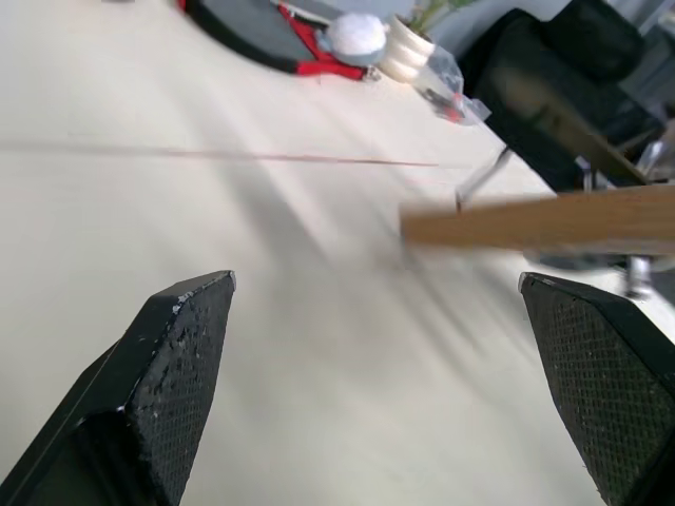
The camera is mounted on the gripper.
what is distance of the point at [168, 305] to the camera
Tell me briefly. 72 mm or so.
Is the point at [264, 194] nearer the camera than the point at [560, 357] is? no
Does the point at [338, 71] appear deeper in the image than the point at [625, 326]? yes
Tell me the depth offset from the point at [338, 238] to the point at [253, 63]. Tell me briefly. Just about 151 mm.
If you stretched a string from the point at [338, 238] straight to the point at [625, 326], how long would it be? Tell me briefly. Close to 246 mm.
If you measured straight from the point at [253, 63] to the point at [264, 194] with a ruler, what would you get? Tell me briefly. Roughly 236 mm in a straight line.
